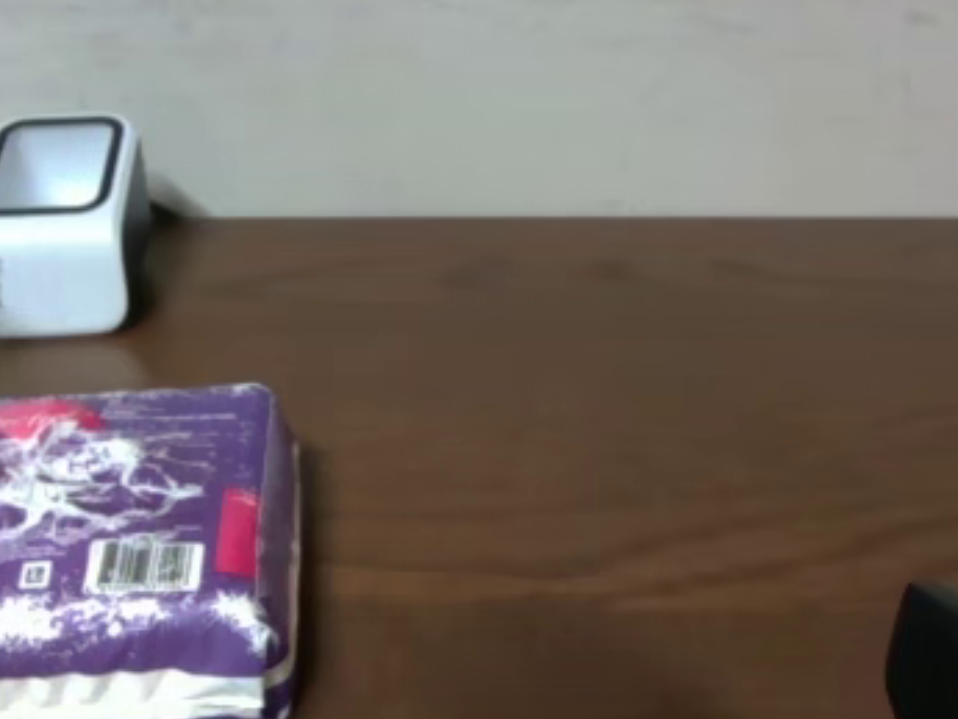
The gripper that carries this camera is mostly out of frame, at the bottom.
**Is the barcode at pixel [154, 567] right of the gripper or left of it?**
left

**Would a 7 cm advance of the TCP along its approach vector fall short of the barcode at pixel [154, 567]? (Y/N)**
Y

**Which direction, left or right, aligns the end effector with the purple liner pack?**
left

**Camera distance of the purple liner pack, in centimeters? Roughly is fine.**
26

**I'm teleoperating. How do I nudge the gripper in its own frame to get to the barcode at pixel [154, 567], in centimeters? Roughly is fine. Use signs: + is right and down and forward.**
[-7, 9, 13]

